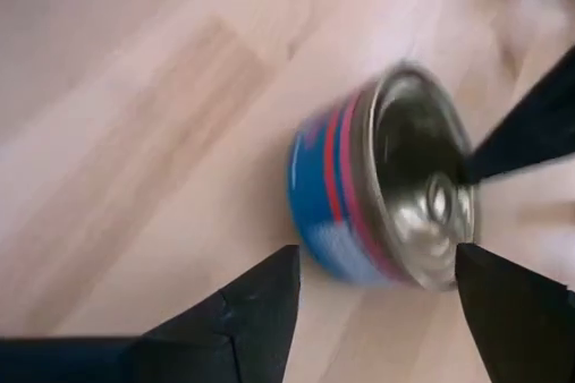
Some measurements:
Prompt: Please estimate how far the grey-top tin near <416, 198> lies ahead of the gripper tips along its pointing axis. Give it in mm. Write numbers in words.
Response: Forty-seven millimetres.

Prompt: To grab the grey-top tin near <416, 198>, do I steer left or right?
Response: Right.

